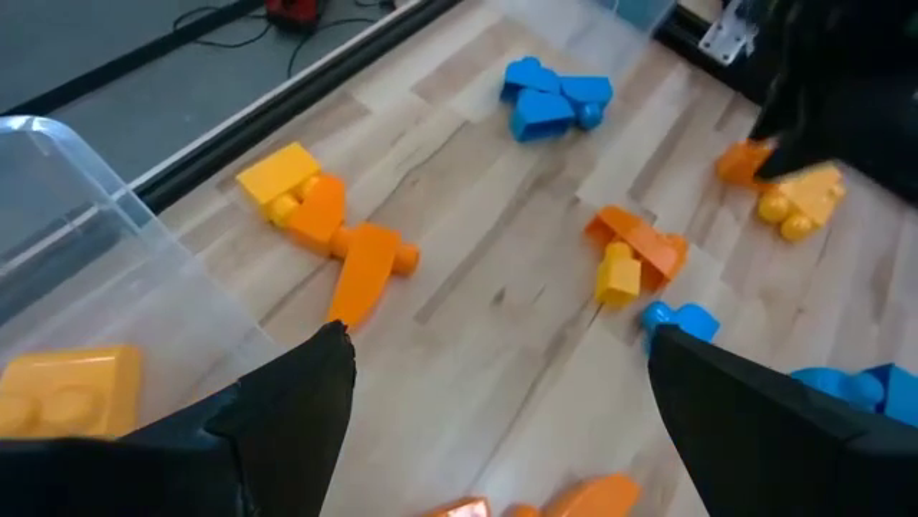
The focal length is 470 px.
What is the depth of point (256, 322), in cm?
37.9
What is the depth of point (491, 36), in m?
0.588
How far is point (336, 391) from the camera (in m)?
0.090
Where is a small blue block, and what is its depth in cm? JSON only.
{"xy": [855, 388], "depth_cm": 40.6}
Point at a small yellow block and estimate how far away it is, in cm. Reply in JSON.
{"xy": [620, 267], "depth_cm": 43.4}
